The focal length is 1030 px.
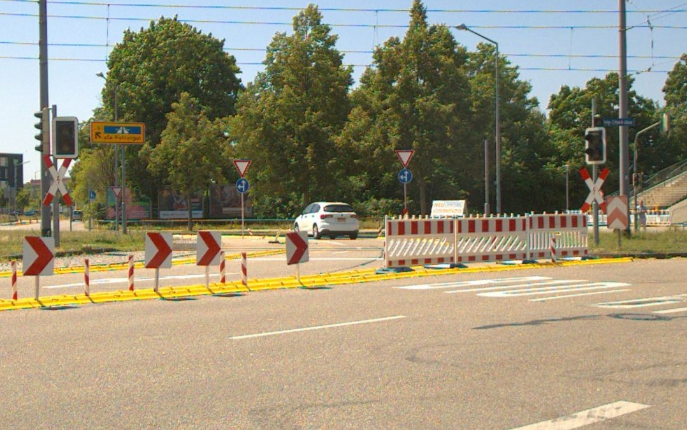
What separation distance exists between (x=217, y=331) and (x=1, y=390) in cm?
358

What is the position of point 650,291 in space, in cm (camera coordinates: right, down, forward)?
(482, 115, 1673)

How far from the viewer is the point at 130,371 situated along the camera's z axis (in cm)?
864

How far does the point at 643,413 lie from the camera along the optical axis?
7.45 meters

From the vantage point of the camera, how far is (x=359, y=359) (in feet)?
31.3

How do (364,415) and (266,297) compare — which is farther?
(266,297)

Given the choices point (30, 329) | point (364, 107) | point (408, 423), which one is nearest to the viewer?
point (408, 423)

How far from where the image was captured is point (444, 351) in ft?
32.8

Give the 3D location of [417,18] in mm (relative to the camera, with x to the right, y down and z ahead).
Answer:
(4122, -10500, 58257)

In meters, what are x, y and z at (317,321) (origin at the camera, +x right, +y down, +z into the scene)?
(-0.31, 1.20, 12.27)

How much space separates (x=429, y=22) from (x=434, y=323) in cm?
4857

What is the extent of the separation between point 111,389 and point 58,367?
1088mm

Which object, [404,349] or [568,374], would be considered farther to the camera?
[404,349]

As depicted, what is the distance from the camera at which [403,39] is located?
6043 centimetres

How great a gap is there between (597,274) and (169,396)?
14.0m

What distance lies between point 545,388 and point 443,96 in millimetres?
49277

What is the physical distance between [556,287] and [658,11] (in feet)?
58.7

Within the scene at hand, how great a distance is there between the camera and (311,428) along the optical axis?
6.79 meters

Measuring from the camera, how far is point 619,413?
24.6ft

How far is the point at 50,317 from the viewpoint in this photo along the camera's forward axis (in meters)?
12.3

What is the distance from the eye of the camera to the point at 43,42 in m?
33.5

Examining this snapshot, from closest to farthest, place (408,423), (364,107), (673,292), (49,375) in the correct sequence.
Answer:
(408,423) → (49,375) → (673,292) → (364,107)

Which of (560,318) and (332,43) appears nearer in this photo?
(560,318)
